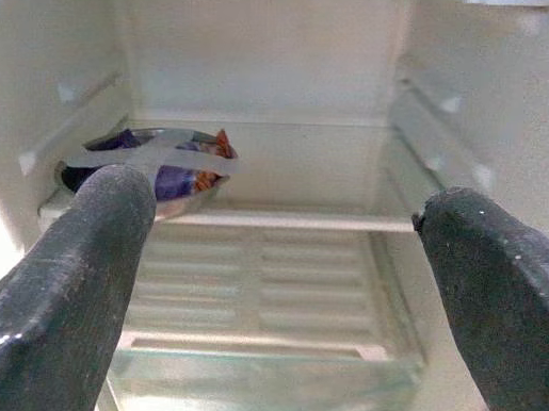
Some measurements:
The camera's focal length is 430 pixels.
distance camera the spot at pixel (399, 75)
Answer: roughly 52.0 cm
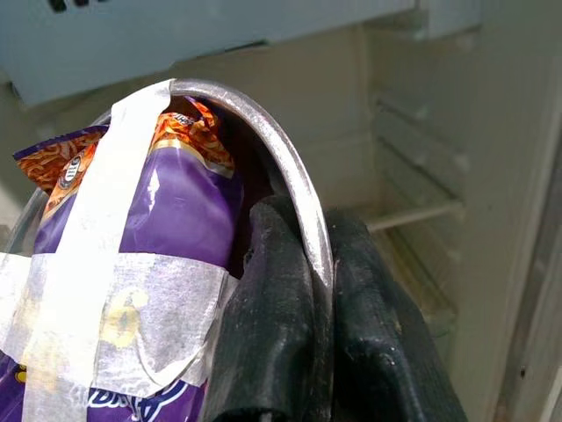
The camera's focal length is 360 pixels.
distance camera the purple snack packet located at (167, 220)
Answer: roughly 10.6 cm
